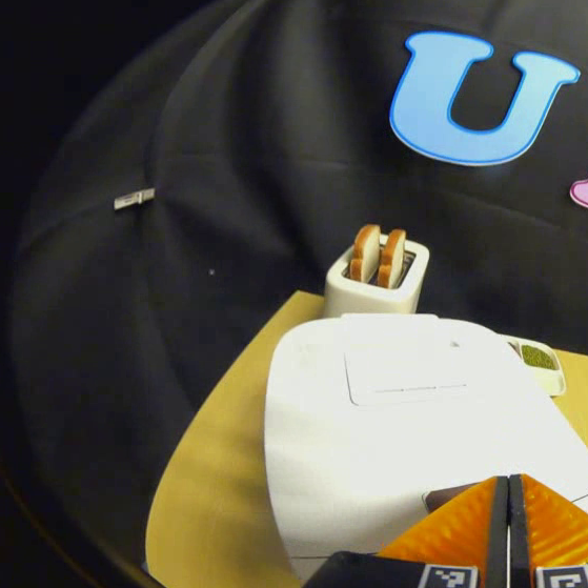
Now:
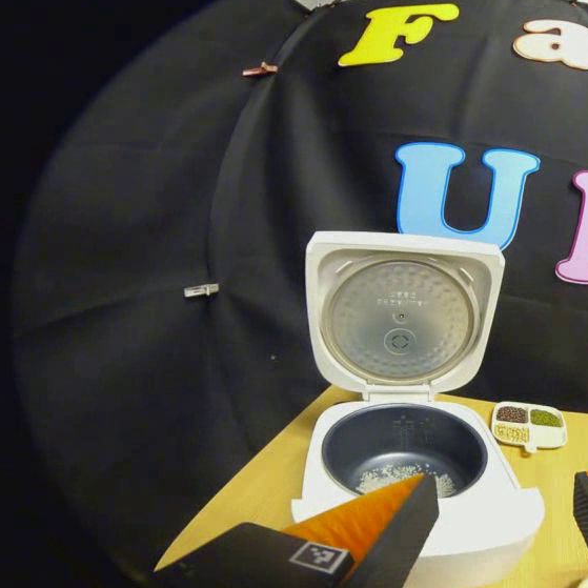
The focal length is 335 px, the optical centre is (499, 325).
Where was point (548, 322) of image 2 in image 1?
[549, 245]
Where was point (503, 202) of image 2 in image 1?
[527, 107]
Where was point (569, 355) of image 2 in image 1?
[566, 288]
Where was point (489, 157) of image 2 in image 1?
[522, 58]
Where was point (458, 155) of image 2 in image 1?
[484, 50]
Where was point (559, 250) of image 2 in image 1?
[579, 170]
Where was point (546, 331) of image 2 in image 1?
[546, 260]
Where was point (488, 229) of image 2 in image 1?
[503, 132]
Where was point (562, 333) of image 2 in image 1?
[563, 264]
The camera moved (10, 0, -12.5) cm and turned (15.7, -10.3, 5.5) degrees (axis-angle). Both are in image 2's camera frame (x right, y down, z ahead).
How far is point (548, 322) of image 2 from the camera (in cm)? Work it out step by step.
Match in image 1: (549, 245)
Lens distortion: too large to triangulate
Estimated depth ≈ 78.2 cm
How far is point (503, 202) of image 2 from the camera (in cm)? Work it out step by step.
Match in image 1: (527, 107)
Lens distortion: too large to triangulate
Estimated depth ≈ 69.4 cm
